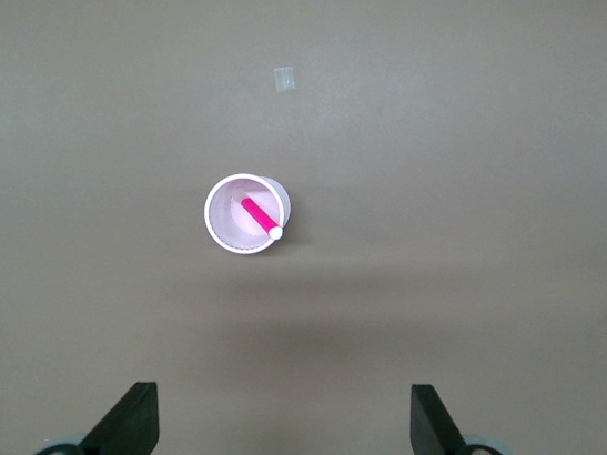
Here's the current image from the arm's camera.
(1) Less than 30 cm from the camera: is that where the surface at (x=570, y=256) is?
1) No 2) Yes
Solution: 1)
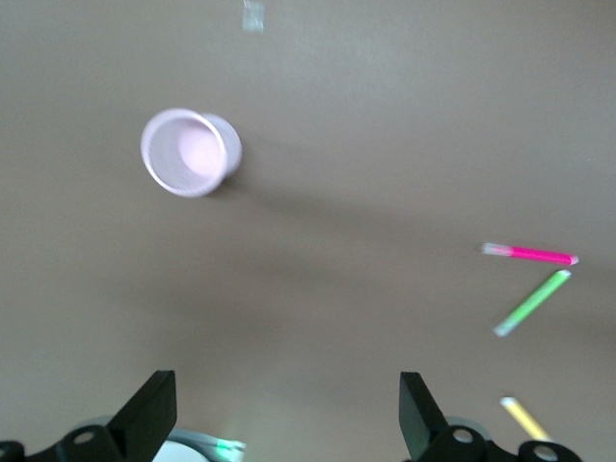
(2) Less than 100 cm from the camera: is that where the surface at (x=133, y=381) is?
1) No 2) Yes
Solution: 2)
